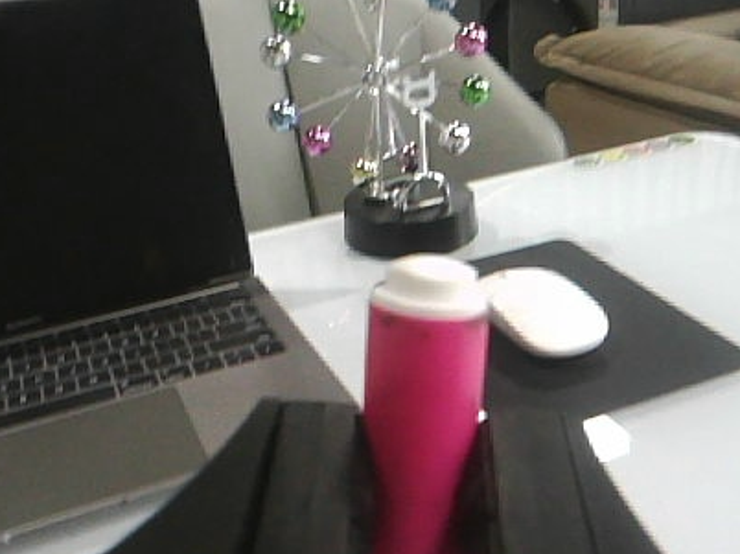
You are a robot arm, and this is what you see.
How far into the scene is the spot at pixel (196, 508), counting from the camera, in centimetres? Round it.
Approx. 9 cm.

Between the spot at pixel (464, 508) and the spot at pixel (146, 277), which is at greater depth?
The spot at pixel (146, 277).

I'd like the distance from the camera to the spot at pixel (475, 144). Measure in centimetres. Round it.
Approx. 90 cm.

